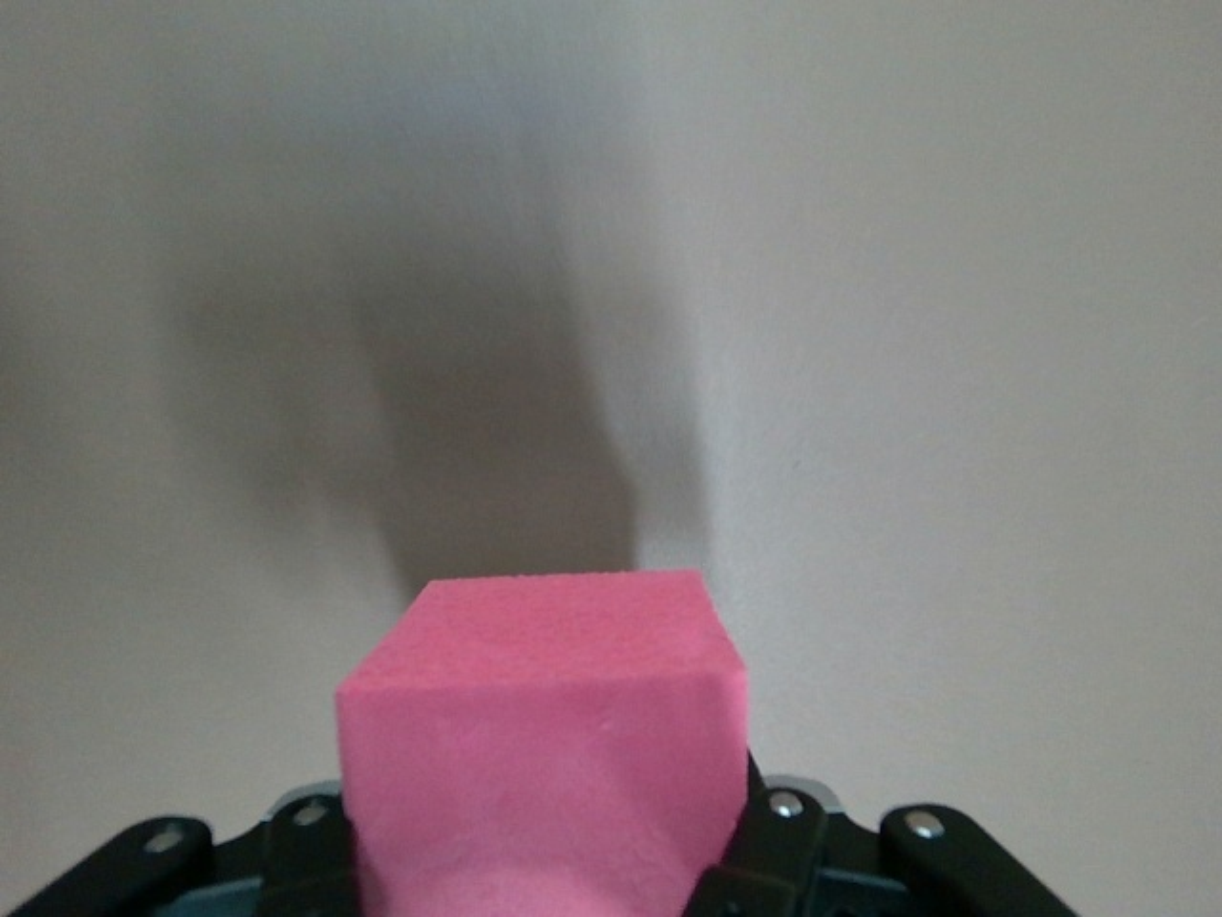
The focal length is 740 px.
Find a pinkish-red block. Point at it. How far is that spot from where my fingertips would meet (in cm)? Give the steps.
Where the fingertips would meet: pixel (567, 730), depth ~ 16.4 cm
Pinkish-red block: pixel (545, 726), depth ~ 10.6 cm
Ahead = object depth - fingertip depth = 10.6 - 16.4 = -5.8 cm
Right of the fingertips ~ 0.1 cm
Down from the fingertips ~ -2.2 cm
Straight-line distance = sqrt(ahead**2 + right**2 + down**2) = sqrt((-5.8)**2 + 0.1**2 + (-2.2)**2) = 6.2 cm
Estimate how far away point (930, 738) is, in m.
0.238
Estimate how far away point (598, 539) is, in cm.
22.0
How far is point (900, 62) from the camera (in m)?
0.210
